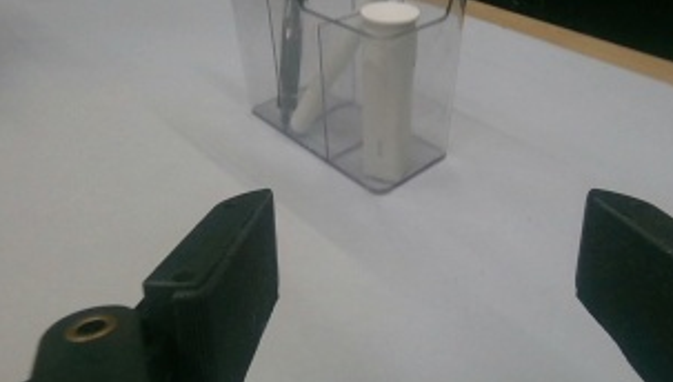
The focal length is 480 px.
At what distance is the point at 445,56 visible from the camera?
0.234 metres

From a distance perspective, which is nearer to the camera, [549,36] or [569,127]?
[569,127]

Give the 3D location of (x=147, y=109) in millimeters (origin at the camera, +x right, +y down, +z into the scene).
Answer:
(-125, -54, 334)

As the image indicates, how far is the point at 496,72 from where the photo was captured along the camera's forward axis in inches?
14.68

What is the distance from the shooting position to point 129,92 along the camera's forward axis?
0.356 metres

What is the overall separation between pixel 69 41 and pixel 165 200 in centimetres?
25.9

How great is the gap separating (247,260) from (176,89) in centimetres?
30.4

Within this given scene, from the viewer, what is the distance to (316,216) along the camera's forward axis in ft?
0.804

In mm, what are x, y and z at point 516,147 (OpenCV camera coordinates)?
(111, -27, 289)

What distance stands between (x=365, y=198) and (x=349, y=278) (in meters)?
0.056

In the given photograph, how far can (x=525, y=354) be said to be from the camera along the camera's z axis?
0.585ft

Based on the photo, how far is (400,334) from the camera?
188mm

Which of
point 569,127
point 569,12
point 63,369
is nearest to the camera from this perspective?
point 63,369

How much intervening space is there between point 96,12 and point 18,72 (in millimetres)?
134

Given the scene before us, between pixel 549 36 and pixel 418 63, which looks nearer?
pixel 418 63

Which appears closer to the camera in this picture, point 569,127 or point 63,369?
point 63,369

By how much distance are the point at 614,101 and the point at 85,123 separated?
14.26 inches

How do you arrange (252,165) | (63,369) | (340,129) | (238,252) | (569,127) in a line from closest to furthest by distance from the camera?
(63,369) < (238,252) < (340,129) < (252,165) < (569,127)

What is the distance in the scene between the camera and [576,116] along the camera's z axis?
1.036ft

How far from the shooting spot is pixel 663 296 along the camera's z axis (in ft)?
0.234

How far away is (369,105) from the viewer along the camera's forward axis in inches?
8.90

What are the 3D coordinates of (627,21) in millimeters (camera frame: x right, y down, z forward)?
(1076, -630, 1689)

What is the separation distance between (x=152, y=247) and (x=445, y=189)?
0.149 m
